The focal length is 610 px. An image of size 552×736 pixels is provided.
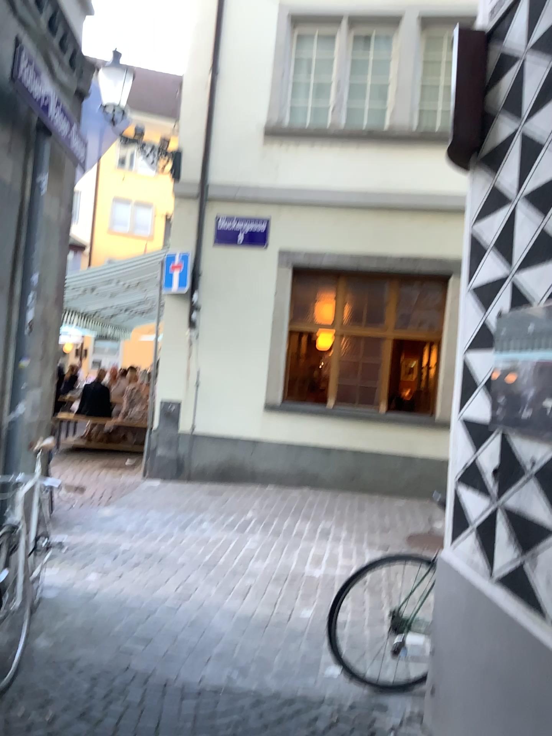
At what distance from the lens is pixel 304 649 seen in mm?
3248

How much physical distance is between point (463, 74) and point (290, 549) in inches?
145

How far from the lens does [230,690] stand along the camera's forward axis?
274 centimetres

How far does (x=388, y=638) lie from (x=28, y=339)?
2545 millimetres

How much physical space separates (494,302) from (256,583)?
2852mm

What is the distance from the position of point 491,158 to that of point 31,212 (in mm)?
2364

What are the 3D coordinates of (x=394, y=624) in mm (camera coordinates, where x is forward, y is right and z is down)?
(3232, 628, 1394)

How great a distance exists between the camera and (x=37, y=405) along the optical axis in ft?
11.4

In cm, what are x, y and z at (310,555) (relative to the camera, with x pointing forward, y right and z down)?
(484, 28, 154)

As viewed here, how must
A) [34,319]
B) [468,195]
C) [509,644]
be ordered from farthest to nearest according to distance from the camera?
1. [34,319]
2. [468,195]
3. [509,644]

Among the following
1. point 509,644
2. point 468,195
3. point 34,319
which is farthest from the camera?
point 34,319

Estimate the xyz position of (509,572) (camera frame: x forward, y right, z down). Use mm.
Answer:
(1963, 751, 681)

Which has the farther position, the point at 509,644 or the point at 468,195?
the point at 468,195

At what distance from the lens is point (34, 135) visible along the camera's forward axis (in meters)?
3.30

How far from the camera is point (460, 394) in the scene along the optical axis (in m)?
2.50

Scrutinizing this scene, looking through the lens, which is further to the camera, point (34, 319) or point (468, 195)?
point (34, 319)

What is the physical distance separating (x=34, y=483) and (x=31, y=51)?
2075 millimetres

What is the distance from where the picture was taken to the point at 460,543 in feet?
7.82

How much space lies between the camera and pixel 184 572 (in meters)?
4.36

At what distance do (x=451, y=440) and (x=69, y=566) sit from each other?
2.93 metres

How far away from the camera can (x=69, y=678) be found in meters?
2.69

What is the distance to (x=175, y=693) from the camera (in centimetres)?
266
